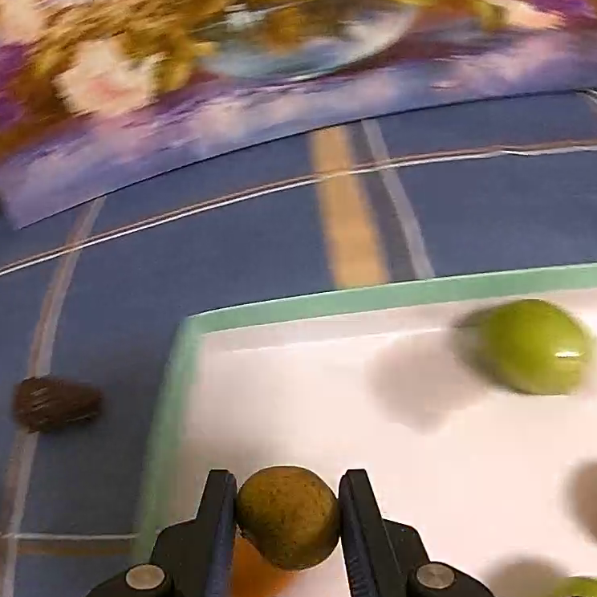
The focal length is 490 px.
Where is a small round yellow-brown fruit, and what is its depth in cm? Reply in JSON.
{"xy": [286, 510], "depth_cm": 10.3}
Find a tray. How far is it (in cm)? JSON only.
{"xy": [326, 383], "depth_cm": 22.8}
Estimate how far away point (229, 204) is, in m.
0.328
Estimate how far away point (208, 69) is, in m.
0.325
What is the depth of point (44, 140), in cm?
35.8
